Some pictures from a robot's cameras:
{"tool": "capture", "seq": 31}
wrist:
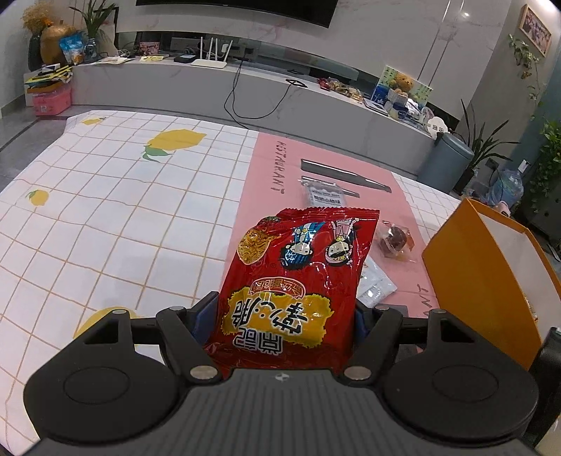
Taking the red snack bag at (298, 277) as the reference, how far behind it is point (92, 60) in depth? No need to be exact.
~0.93 m
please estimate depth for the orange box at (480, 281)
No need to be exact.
~0.23 m
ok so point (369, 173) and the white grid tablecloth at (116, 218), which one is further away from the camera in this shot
Point (369, 173)
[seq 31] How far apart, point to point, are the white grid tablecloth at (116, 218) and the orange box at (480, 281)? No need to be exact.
~0.41 m
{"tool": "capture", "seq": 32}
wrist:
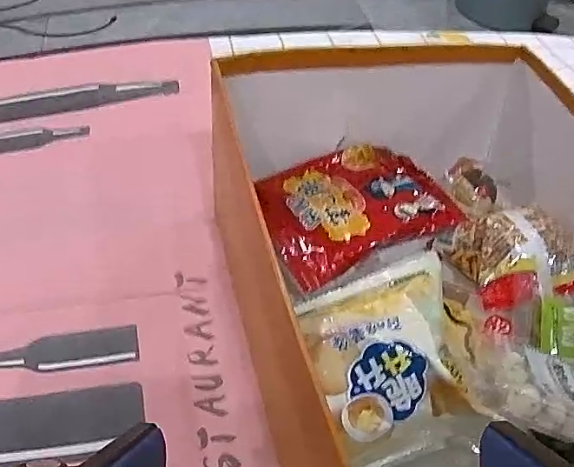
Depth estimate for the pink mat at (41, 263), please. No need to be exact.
~0.39 m
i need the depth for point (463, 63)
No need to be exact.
~0.40 m
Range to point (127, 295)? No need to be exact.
~0.38 m
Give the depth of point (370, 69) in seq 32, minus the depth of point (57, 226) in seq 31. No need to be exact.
0.17 m
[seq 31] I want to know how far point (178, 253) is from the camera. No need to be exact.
~0.25 m
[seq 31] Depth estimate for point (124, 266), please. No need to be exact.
~0.22 m
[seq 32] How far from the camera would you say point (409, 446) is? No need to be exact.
~0.27 m
